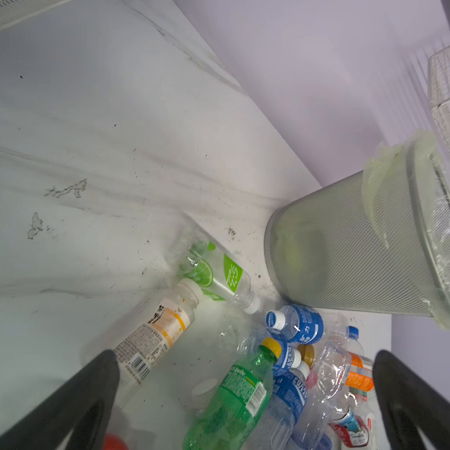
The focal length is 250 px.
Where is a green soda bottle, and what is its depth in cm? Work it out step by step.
Pixel: (221, 430)
Opposite edges: (218, 387), (260, 416)
Span in pixels = √((260 - 218)² + (416 - 387)²) = 51 px
True span ≈ 5.8 cm
Distance = focal length · true span / span in pixels = 250 · 5.8 / 51 = 28.4 cm
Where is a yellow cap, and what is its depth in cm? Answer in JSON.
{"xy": [268, 342], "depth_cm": 36.5}
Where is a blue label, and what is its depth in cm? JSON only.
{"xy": [288, 388], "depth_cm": 41.2}
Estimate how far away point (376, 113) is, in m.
0.56
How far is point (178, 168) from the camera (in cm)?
42.2
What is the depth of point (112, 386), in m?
0.09
